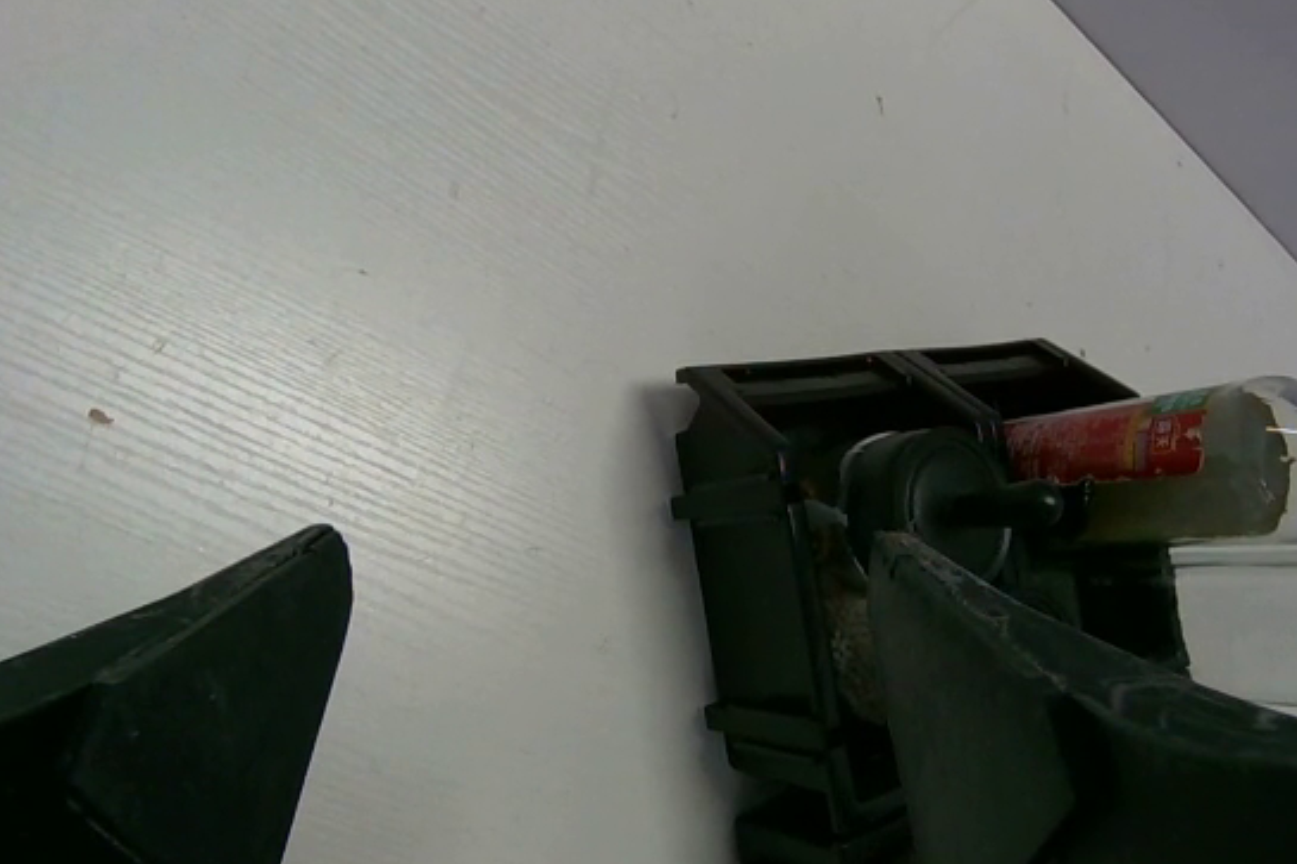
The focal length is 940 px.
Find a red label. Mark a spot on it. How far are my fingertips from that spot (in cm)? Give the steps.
Where the fingertips would meet: at (605, 547), depth ≈ 14.9 cm
Red label: at (1136, 439), depth ≈ 36.7 cm
Ahead = object depth - fingertip depth = 36.7 - 14.9 = 21.8 cm
Right of the fingertips ≈ 20.2 cm
Down from the fingertips ≈ -1.8 cm
Distance = √(ahead² + right² + down²) = √(21.8² + 20.2² + (-1.8)²) = 29.8 cm
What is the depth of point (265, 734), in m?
0.12
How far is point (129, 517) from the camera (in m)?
0.29
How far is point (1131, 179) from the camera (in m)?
0.63
